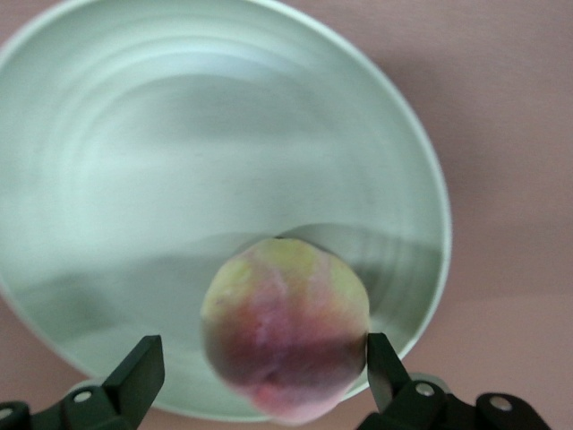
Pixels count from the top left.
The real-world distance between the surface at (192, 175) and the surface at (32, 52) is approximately 7.7cm.
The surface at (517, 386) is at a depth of 20.6cm.
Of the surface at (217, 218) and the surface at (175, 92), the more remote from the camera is the surface at (217, 218).
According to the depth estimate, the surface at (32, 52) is 13.5cm from the camera.
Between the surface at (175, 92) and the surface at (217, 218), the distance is 6.1cm.
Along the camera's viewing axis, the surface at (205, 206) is 17.2cm out.
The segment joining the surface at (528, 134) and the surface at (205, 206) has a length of 14.9cm.
